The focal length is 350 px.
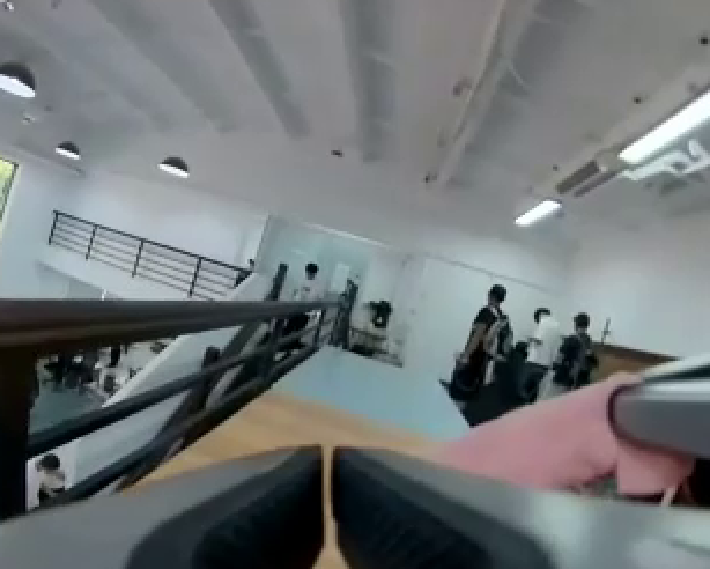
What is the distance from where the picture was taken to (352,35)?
313.8 cm

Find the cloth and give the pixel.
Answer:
(546,440)

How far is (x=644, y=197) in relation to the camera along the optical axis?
381.3 cm

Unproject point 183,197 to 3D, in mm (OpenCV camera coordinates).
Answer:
(-3492, -1784, 6511)

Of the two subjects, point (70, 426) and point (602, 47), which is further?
point (602, 47)

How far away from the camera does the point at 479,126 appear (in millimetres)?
4112

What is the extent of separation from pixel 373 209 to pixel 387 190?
42.7 centimetres

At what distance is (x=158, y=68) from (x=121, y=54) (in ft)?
2.485

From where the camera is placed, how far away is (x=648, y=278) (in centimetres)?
396.3

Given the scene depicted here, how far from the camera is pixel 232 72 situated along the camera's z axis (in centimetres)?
451.3

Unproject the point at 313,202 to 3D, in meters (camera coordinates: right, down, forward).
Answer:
(-0.771, -1.549, 6.404)

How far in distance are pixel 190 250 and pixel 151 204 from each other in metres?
1.402

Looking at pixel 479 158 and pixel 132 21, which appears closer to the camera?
pixel 132 21

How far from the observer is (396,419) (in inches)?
52.08

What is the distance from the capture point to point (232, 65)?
4329mm

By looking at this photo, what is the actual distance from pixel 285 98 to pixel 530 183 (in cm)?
412.7

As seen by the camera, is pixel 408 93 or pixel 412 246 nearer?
pixel 408 93

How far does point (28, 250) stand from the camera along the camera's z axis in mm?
5957
